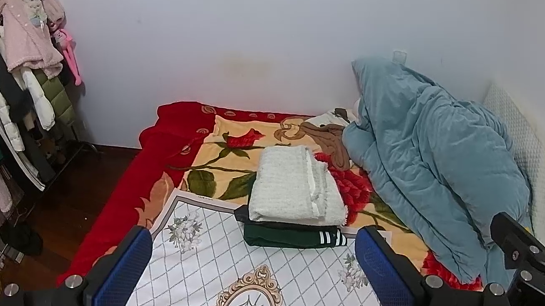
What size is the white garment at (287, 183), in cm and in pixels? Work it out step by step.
Actual size ≈ 25.6 cm
Opposite edges: (255, 181), (337, 188)
Size in pixels = sqrt((337 - 255)^2 + (188 - 181)^2) = 82 px
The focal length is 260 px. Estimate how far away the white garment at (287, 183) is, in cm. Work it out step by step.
Distance = focal length * actual size / size in pixels = 260 * 25.6 / 82 = 81.2 cm
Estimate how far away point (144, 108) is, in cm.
152.5
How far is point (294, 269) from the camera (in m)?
0.712
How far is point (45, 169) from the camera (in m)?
1.181
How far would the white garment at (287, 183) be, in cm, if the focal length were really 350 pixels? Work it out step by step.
Distance = focal length * actual size / size in pixels = 350 * 25.6 / 82 = 109.3 cm
